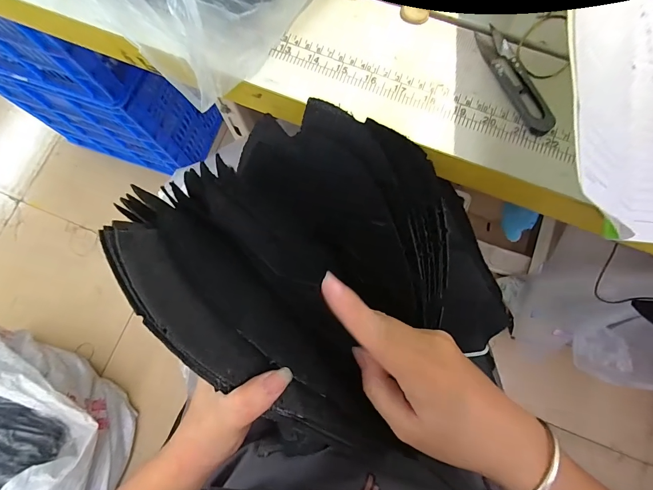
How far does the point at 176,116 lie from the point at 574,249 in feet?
3.248

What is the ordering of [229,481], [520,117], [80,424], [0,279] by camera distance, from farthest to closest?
[0,279]
[80,424]
[229,481]
[520,117]

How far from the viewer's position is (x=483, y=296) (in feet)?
1.051

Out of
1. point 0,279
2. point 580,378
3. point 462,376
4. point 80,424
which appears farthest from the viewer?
point 0,279

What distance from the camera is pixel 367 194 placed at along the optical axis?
0.795ft

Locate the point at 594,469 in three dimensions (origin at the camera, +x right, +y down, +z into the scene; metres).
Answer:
(0.746, 0.622, 0.926)

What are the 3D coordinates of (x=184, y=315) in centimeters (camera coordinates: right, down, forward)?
(-7.6, 3.8, 17.9)

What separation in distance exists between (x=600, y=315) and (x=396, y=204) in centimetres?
61.8

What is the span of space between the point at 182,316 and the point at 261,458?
0.219m

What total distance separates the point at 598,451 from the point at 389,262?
1.110 metres

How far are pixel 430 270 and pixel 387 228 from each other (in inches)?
1.75

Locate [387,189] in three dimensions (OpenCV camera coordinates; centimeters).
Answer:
(4.4, -4.0, 23.7)

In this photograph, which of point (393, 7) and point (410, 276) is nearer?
point (410, 276)

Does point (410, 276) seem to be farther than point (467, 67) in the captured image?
No

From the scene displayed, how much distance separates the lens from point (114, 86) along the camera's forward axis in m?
0.657

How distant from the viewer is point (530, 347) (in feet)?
2.790

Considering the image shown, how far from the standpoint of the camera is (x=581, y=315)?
667 mm

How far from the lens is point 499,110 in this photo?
10.52 inches

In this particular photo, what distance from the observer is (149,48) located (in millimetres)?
270

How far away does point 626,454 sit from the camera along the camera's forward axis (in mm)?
868

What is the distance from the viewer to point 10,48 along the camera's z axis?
0.605 meters

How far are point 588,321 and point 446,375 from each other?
634 millimetres

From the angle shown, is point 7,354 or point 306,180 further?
point 7,354
